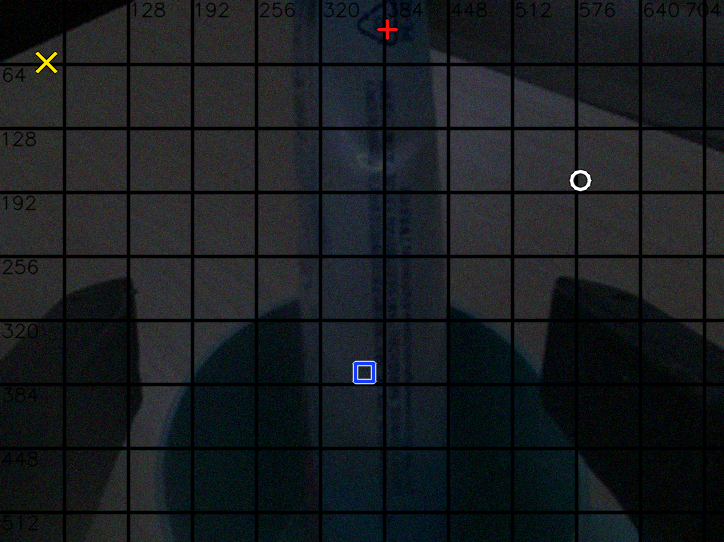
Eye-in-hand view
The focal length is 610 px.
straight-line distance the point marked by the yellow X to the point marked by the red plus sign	0.478 m
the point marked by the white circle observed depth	0.333 m
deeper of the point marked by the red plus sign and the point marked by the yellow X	The point marked by the yellow X
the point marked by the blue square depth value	0.117 m
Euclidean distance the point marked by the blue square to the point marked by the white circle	0.253 m
